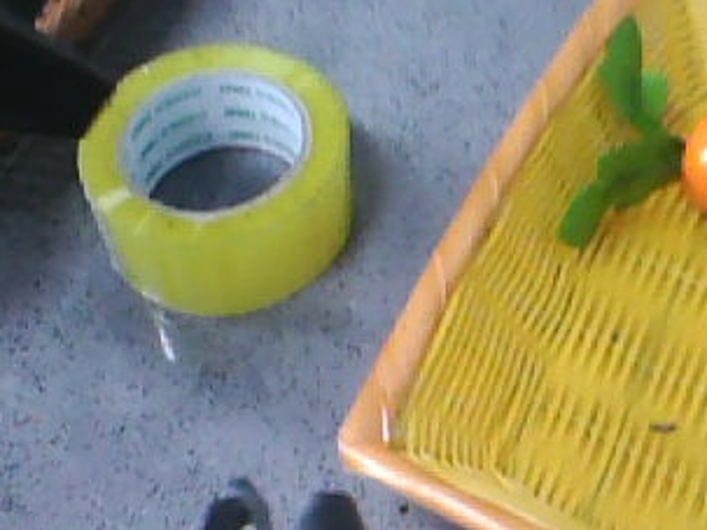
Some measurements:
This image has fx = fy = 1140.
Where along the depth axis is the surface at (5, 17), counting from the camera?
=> 29.4 cm
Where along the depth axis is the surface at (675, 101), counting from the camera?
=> 49.3 cm
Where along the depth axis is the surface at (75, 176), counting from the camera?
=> 51.7 cm
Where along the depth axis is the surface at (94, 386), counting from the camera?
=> 45.0 cm
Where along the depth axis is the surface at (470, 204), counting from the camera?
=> 40.7 cm
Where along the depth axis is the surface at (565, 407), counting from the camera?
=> 42.2 cm
